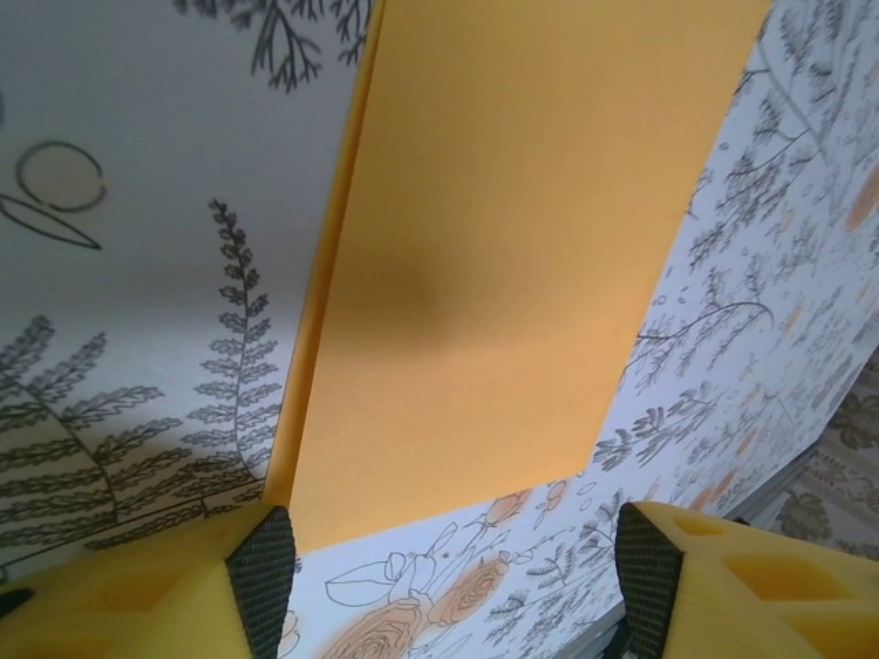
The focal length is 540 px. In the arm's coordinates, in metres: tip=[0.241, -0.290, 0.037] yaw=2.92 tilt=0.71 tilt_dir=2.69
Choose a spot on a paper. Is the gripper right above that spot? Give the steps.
Paper: pixel (536, 137)
Going straight down, the gripper lands at: (380, 452)
Error right in the picture ≈ 0.038 m
Error up in the picture ≈ 0.056 m
Picture right, in the arm's axes = (cos(yaw), sin(yaw)) = (cos(2.92), sin(2.92)) = (-0.976, 0.220)
Picture up, in the arm's axes = (-sin(yaw), cos(yaw)) = (-0.220, -0.976)
Move = error right × picture right + error up × picture up = 0.038 × (-0.976, 0.220) + 0.056 × (-0.220, -0.976) = (-0.049, -0.046) m
New position = tip + move = (0.241, -0.290) + (-0.049, -0.046) = (0.192, -0.336) m
Length of the move = √((-0.049)² + (-0.046)²) = 0.067 m
Lined up (within 0.02 m)? 0.067 ≥ 0.02, so no
